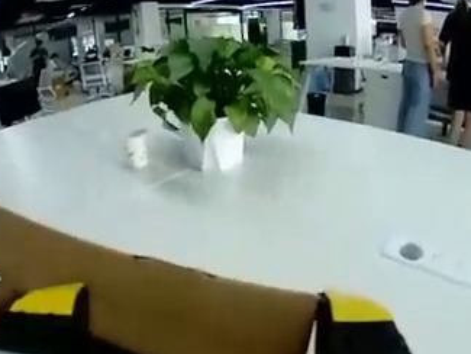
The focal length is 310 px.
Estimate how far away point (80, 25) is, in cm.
565.9
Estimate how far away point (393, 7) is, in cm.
489.8
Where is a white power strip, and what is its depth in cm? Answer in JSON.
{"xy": [445, 269], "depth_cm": 30.4}
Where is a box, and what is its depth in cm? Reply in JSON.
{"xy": [202, 350], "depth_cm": 9.2}
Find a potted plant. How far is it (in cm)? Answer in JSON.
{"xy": [213, 89], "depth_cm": 58.0}
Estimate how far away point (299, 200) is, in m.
0.538
